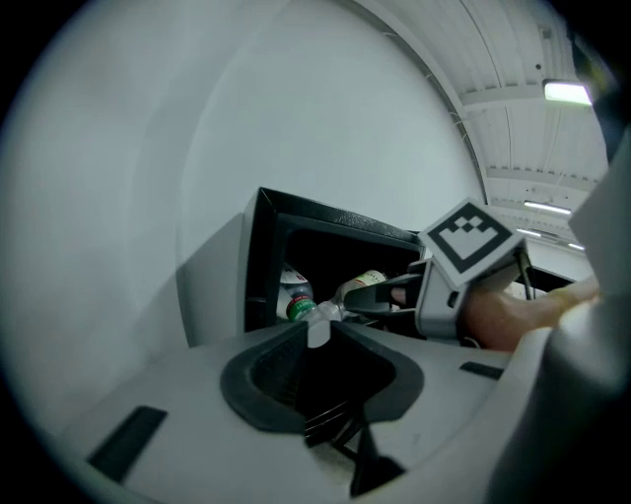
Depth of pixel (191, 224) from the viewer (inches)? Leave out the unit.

13.9

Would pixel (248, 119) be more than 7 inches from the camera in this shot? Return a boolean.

true

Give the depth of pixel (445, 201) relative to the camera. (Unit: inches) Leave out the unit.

44.5

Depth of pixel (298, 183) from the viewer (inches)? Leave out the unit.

19.0

